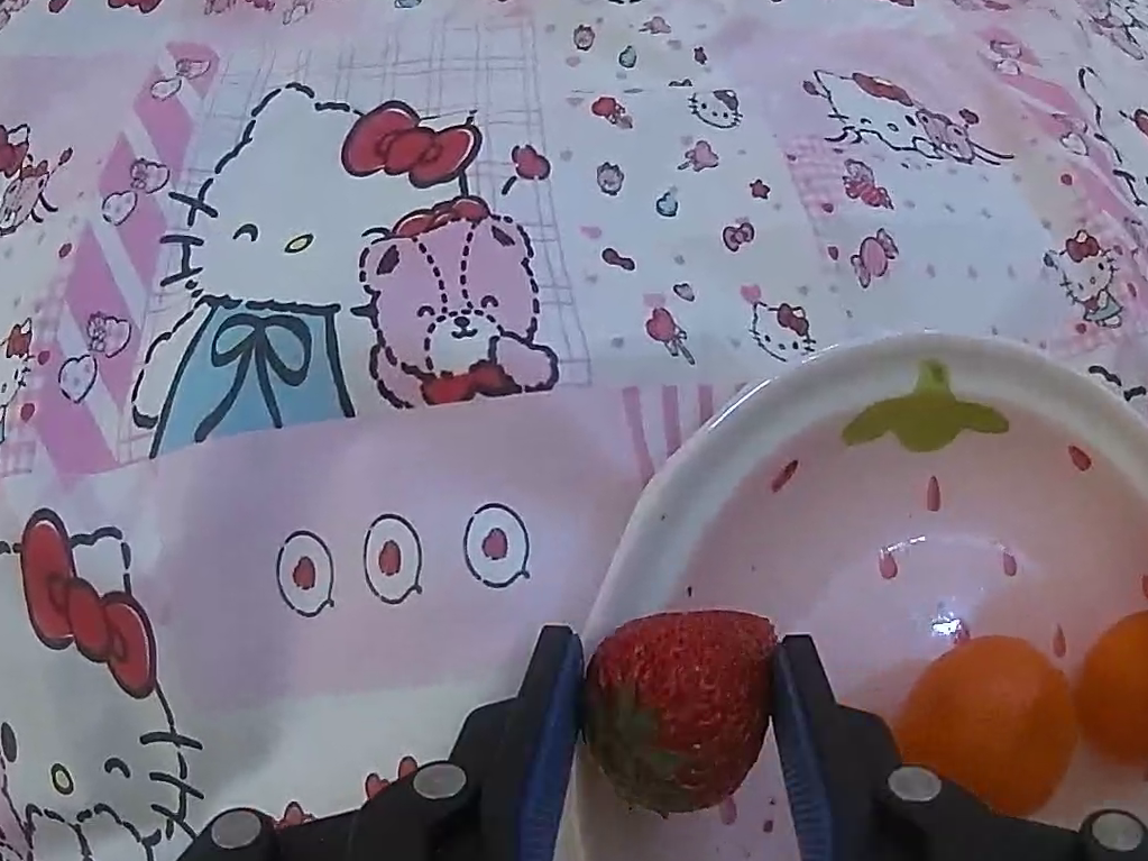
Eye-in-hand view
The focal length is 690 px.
Q1. Of the two, the strawberry and the white plate, which one is farther back?
A1. white plate

Q2. Give me the width of the strawberry, please. Measure in cm. Just the number.
A2. 3.0

Q3. how far apart the white plate seen at (x=878, y=549) and the orange seen at (x=990, y=716)
Measure in cm. Just the number.
A3. 5.6

Q4. If I'm looking through this camera, how far away is the orange seen at (x=990, y=716) in cm? Just the number.
A4. 12.7

